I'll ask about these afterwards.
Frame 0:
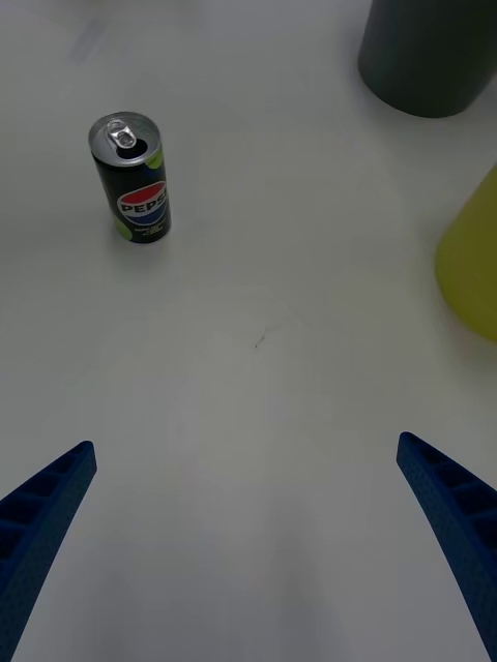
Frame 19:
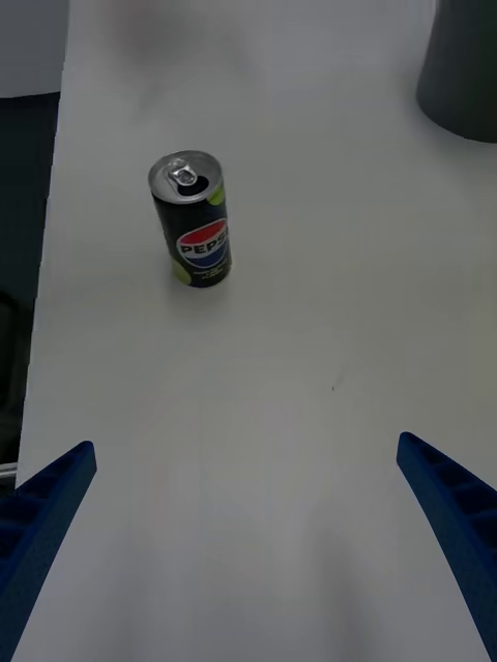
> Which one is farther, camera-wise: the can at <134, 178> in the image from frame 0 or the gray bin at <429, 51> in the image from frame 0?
gray bin
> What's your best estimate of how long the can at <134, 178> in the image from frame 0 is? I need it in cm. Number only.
11.0
